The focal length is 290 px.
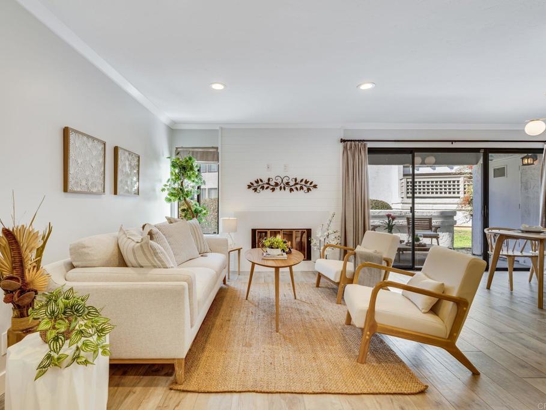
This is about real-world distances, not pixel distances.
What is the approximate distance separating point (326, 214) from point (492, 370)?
3180 millimetres

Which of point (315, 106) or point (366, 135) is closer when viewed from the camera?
point (315, 106)

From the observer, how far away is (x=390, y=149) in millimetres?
5138

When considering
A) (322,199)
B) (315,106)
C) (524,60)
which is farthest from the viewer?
(322,199)

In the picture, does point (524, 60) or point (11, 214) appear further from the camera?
point (524, 60)

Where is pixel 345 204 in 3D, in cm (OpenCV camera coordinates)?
(123, -1, 495)

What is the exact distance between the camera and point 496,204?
5327 millimetres

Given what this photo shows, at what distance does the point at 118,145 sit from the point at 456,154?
5.41 metres

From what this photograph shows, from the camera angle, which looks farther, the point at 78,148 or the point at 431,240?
the point at 431,240

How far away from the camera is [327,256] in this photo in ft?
16.3

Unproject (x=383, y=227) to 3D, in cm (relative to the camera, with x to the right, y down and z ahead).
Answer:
(198, 41, 526)

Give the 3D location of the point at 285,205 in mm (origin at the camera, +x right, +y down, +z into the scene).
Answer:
(211, 6, 5024)

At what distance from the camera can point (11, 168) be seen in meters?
1.73

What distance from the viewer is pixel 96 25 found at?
6.99ft

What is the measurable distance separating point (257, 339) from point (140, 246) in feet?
4.08

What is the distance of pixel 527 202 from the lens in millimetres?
5298

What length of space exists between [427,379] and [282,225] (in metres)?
3.24

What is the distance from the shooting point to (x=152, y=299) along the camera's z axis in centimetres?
174

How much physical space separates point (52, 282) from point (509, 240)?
6.46 m

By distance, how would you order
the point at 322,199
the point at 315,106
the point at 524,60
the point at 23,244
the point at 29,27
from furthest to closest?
the point at 322,199 → the point at 315,106 → the point at 524,60 → the point at 29,27 → the point at 23,244

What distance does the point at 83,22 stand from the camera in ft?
6.86

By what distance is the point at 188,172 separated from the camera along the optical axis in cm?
447

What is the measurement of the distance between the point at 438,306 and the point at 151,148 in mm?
3864
